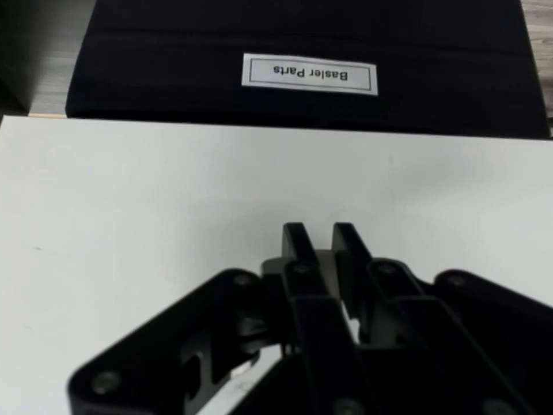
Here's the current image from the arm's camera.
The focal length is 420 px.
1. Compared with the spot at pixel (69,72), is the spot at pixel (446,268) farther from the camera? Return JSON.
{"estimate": false}
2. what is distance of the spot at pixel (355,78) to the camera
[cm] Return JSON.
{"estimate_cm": 28.7}
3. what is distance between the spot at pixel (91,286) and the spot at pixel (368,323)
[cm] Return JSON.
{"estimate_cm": 11.9}
